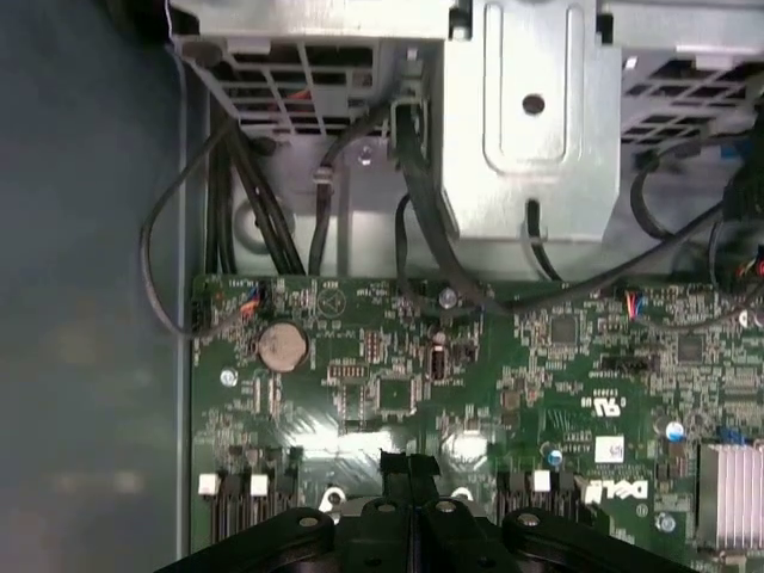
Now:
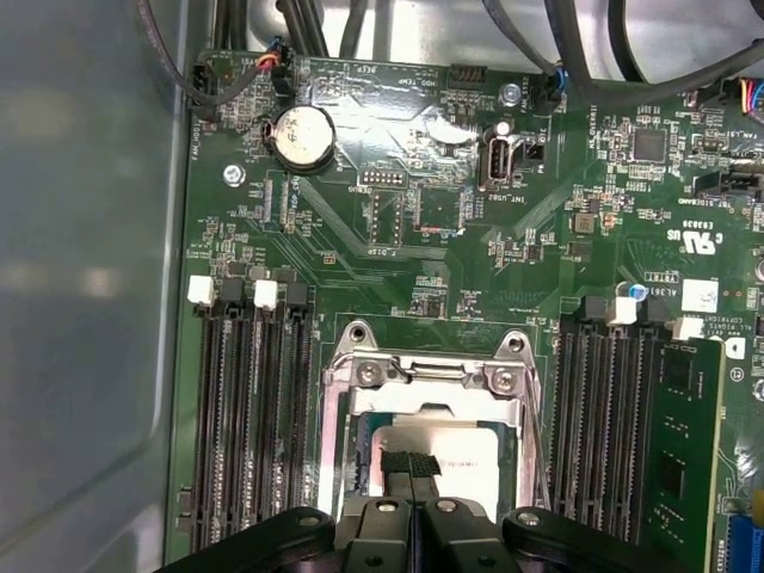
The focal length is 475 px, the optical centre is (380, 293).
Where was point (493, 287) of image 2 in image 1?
[441, 453]
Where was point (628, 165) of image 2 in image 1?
[547, 348]
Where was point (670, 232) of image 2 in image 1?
[583, 399]
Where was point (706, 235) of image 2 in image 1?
[612, 400]
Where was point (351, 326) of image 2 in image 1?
[328, 493]
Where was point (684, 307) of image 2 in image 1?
[597, 459]
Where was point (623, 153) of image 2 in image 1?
[542, 339]
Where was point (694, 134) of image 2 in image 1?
[599, 319]
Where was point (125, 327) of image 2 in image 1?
[152, 527]
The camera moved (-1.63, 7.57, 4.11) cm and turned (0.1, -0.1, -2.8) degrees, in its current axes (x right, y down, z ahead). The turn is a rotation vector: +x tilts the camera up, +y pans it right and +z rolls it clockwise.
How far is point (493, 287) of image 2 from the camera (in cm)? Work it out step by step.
Same point in image 1: (441, 453)
Lens distortion: small
Corrected for the turn = (441, 453) rotated by (-0.1, 0.1, 2.8) degrees = (434, 457)
Shift in y = 457 - 287 = 170 px
Pixels from centre = 457 - 293 = 164 px
Depth = (focal length * move down - pixels from centre * move ahead) / shift = (475 * 7.57 - 164 * 4.11) / 170 = (3595.75 - 674.04) / 170 = 2921.71 / 170 = 17.2 cm
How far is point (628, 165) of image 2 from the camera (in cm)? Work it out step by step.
Same point in image 1: (547, 348)
Lens distortion: small
Corrected for the turn = (547, 348) rotated by (-0.1, 0.1, 2.8) degrees = (545, 357)
Shift in y = 357 - 165 = 192 px
Pixels from centre = 357 - 293 = 64 px
Depth = (focal length * move down - pixels from centre * move ahead) / shift = (475 * 7.57 - 64 * 4.11) / 192 = (3595.75 - 263.04) / 192 = 3332.71 / 192 = 17.4 cm
